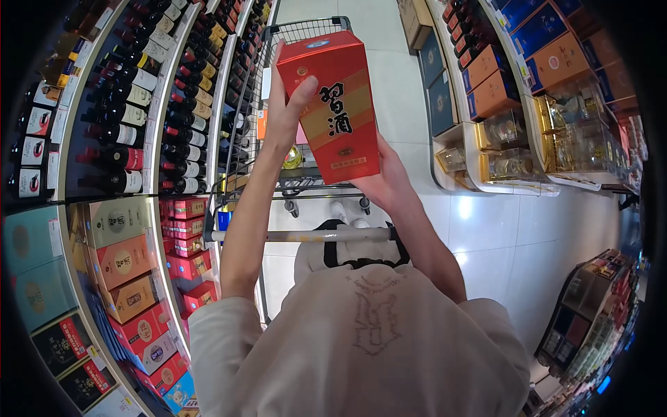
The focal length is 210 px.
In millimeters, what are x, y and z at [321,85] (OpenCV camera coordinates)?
(-11, -140, 214)

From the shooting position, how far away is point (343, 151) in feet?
1.011

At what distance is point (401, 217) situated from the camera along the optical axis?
327 millimetres

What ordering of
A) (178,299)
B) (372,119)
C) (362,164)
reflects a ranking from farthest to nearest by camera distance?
(178,299), (362,164), (372,119)

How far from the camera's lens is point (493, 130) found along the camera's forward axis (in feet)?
2.499

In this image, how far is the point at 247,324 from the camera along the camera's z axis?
25.5 centimetres

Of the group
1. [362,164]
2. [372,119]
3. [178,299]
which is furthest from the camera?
[178,299]

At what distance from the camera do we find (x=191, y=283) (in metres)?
1.050

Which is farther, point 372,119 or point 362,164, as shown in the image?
point 362,164

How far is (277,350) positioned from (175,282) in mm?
1280

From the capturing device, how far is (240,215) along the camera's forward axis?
30.9 cm

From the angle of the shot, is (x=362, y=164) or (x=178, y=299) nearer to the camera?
(x=362, y=164)

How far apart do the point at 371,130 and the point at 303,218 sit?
1.168 meters

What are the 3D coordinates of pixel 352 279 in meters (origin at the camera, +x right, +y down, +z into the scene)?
(0.033, 0.106, 0.310)

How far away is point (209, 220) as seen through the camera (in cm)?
51.4

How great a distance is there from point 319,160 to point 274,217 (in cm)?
121.3

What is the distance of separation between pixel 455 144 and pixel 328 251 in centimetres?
114.1

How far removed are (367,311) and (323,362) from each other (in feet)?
0.351

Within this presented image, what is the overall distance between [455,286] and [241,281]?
0.391 m

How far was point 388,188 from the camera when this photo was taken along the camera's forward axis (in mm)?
327

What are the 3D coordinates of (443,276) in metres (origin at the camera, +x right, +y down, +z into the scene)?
(0.208, 0.125, 0.340)

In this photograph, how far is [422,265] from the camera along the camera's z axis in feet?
1.133
